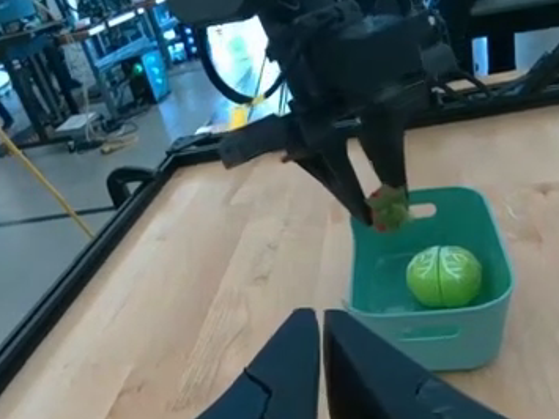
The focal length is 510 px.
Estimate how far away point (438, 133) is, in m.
0.658
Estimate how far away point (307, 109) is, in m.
0.335
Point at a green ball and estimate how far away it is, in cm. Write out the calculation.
Position in the image: (446, 268)
Edge pixels: (407, 276), (481, 276)
Size in pixels = 481 - 407 = 74 px
True size ~ 5.0 cm
Depth = focal length * true size / size in pixels = 510 * 5.0 / 74 = 34.5 cm
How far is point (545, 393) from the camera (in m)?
0.295
